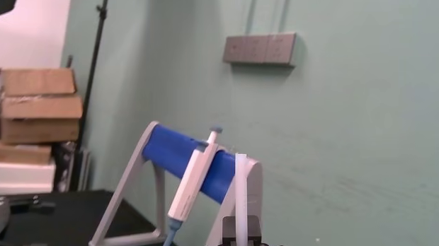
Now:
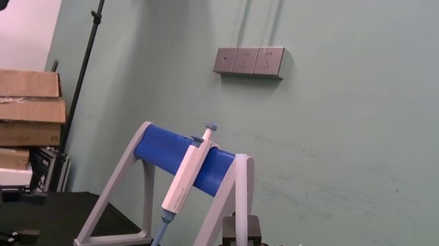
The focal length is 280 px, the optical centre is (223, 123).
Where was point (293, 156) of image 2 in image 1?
[308, 148]
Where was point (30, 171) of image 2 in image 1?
[52, 166]
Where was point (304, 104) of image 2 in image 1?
[319, 93]
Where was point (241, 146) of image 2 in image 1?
[253, 139]
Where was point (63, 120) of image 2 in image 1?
[80, 115]
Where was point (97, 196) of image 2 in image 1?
[111, 195]
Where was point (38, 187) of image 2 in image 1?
[62, 181]
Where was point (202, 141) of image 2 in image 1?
[207, 145]
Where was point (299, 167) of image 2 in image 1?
[315, 160]
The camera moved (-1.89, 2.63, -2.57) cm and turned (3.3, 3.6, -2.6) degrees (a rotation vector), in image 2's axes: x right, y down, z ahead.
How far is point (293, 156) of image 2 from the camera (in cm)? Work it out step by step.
In image 1: (308, 148)
Lens distortion: small
Without the rotation = (308, 148) rotated by (-3.3, -3.6, 2.6) degrees = (288, 167)
Shift in y = 167 - 156 = 11 px
Pixels from centre = 167 - 123 = 44 px
Depth = (focal length × move down - pixels from centre × move ahead) / shift = (280 × 2.63 - 44 × (-2.57)) / 11 = (736.4 - (-113.08)) / 11 = 849.48 / 11 = 77.2 cm
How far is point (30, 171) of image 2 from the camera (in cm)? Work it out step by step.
In image 1: (52, 166)
Lens distortion: small
Without the rotation = (52, 166) rotated by (-3.3, -3.6, 2.6) degrees = (23, 176)
Shift in x = 23 - 30 = -7 px, too small to triangulate
Estimated depth ≈ 156.9 cm
